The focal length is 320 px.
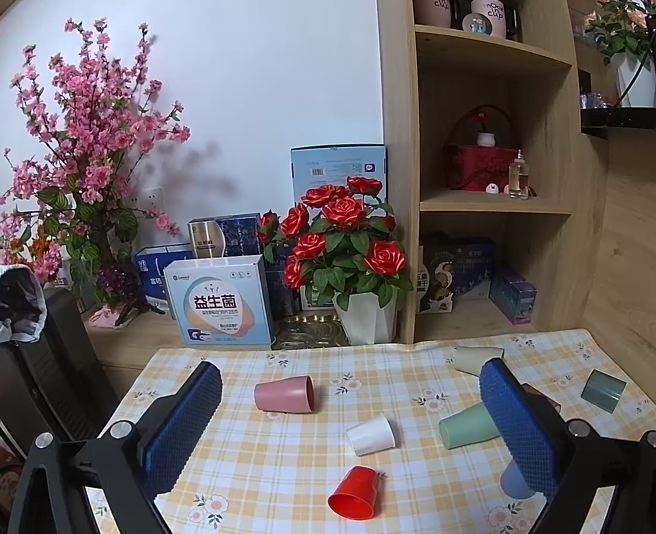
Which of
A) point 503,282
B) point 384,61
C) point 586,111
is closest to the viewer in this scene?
point 586,111

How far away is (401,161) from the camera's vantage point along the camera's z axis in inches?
26.61

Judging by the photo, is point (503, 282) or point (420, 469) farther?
point (503, 282)

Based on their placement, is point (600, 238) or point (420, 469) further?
point (600, 238)

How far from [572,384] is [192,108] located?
4.307ft

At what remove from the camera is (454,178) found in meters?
0.83

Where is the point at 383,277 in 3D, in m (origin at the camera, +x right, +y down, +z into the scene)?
(0.112, 0.022, 0.645)

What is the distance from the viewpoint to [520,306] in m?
0.80

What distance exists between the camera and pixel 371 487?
35.9 centimetres

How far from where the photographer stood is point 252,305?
0.81 metres

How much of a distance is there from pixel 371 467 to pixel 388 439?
0.187ft

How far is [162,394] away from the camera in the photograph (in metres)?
0.60

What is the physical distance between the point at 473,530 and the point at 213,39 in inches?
52.93

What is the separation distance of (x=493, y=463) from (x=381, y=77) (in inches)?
39.44

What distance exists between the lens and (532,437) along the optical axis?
0.06 meters

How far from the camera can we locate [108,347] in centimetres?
83.0

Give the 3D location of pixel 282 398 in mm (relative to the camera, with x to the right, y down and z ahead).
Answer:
(-85, 238, 544)

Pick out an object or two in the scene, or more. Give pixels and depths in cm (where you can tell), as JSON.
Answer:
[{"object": "grey cup", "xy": [603, 390], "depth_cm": 42.2}, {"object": "red cup", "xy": [355, 493], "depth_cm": 33.8}, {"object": "white cup", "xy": [372, 434], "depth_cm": 44.7}, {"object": "black chair", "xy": [39, 367]}, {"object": "checked tablecloth", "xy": [268, 512], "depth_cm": 36.0}, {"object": "pink cup", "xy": [285, 394], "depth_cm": 54.6}]
